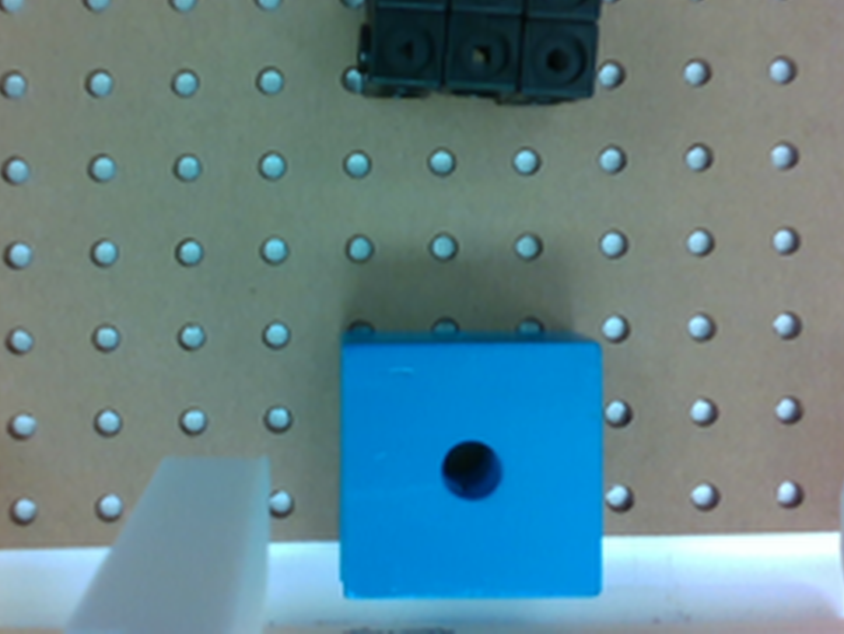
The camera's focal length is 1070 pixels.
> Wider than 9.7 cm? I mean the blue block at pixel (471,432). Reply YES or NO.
NO.
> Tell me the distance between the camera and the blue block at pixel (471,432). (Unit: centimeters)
The blue block at pixel (471,432) sits 28.8 cm from the camera.
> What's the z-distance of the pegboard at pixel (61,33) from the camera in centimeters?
From the lens, the pegboard at pixel (61,33) is about 31.7 cm away.
